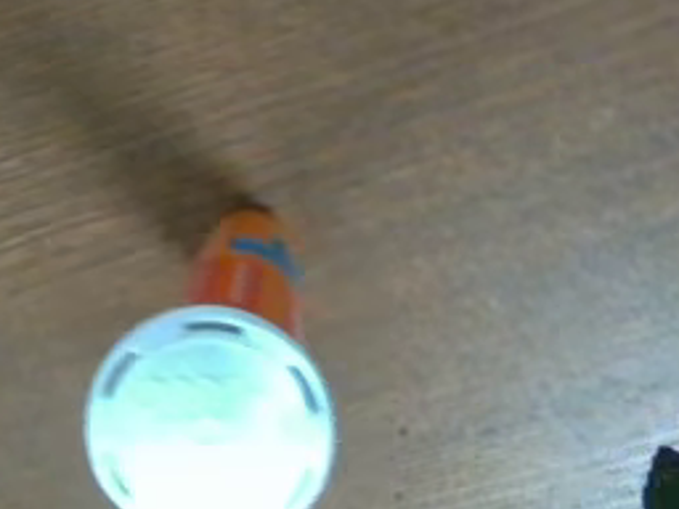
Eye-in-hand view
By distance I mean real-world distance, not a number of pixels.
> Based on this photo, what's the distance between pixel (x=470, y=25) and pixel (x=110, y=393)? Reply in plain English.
That's roughly 168 mm.
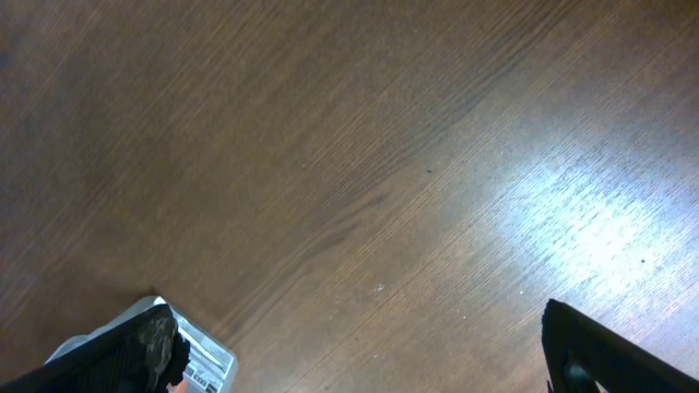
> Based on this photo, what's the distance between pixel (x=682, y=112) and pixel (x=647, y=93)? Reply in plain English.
That's roughly 37 mm.
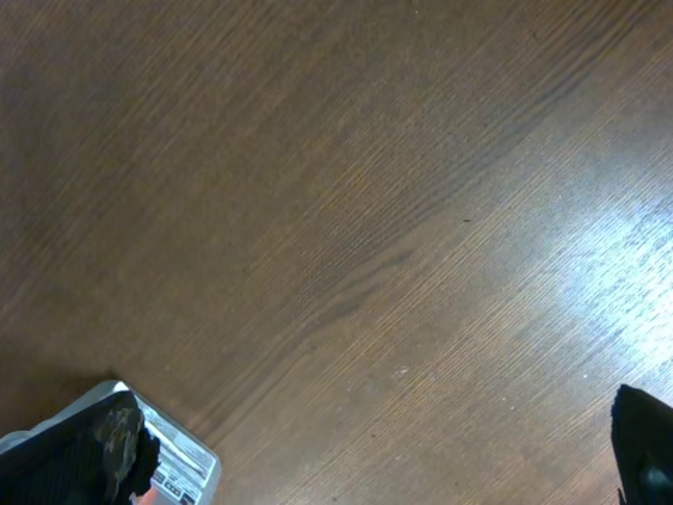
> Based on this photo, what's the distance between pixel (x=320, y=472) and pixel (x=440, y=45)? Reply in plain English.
That's roughly 320 mm.
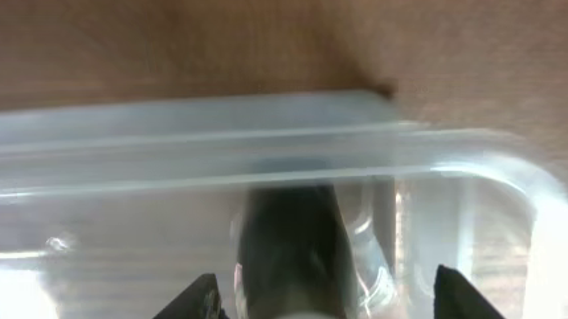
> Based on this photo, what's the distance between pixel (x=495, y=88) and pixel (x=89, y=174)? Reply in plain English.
That's roughly 174 mm.
